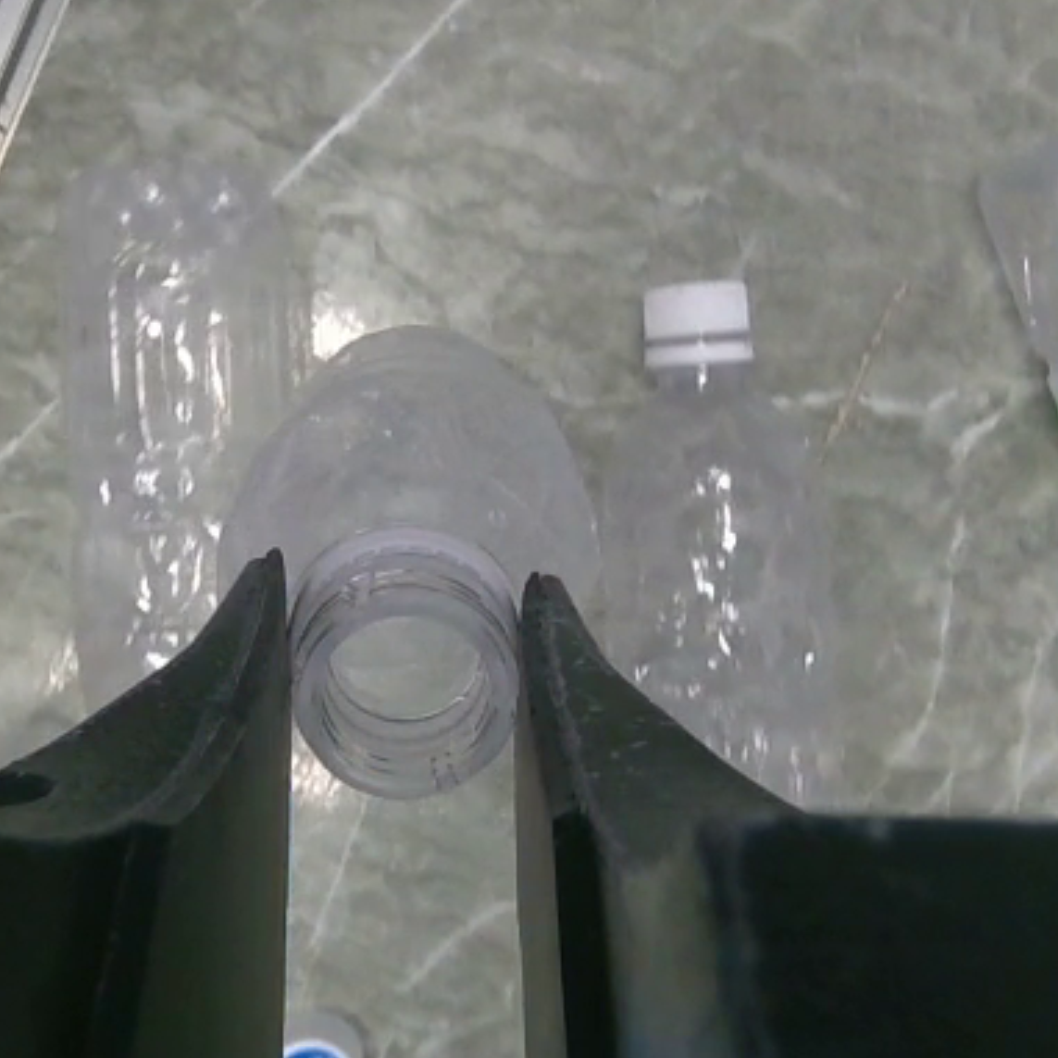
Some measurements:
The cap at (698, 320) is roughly 2.9 cm across.
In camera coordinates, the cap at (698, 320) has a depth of 30.4 cm.
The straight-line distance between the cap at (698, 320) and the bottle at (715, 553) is 6.6 cm.
